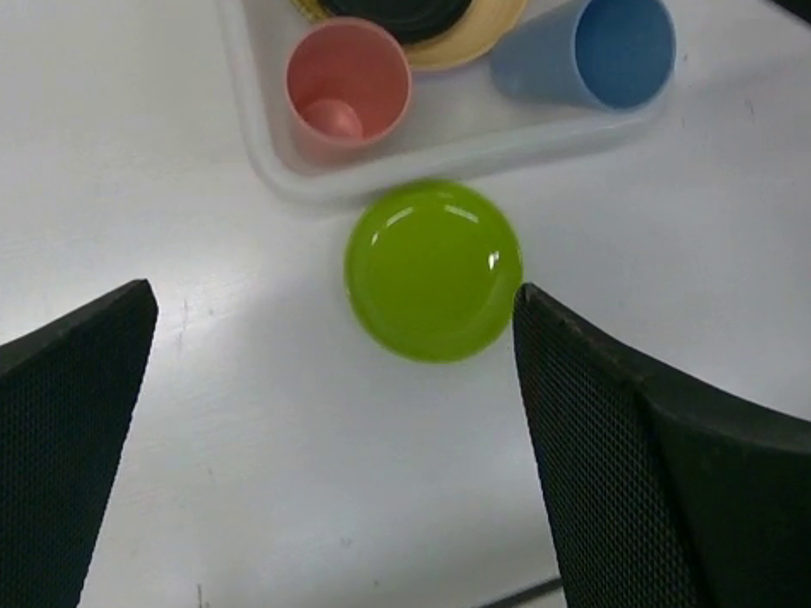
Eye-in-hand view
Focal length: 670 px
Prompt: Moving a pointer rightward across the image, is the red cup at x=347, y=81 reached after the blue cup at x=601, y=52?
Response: No

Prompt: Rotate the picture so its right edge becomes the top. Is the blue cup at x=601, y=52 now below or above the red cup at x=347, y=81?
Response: Above

